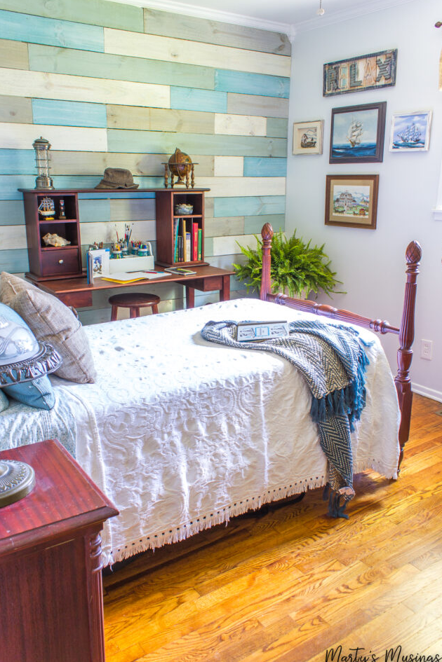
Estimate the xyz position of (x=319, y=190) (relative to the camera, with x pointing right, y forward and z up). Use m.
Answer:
(0.76, 4.31, 1.09)

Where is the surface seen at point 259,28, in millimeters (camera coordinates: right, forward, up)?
(283, 4128, 2242)

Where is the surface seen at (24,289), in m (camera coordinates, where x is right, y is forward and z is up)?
(-0.64, 1.81, 0.13)

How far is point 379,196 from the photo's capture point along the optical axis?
12.6 feet

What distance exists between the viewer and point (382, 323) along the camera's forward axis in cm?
253

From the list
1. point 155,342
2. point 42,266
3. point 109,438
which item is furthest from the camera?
point 42,266

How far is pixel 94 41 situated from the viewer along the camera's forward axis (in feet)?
11.4

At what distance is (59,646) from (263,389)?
1.16 m

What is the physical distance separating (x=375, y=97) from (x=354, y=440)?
249cm

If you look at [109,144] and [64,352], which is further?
[109,144]

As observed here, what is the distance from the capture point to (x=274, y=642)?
1.72 m

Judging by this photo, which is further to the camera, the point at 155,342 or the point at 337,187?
the point at 337,187

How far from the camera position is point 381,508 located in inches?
95.3

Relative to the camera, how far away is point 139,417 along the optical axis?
183cm

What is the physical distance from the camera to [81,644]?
3.83 feet

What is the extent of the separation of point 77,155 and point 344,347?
2.26 meters

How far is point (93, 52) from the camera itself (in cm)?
348

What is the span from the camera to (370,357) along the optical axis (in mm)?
2377

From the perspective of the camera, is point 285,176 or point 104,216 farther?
point 285,176

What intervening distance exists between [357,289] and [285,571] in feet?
8.31

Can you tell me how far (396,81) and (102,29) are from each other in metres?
1.89

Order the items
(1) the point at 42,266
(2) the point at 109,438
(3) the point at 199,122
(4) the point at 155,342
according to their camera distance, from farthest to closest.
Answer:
(3) the point at 199,122 → (1) the point at 42,266 → (4) the point at 155,342 → (2) the point at 109,438

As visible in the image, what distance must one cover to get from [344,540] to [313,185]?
2.92 m
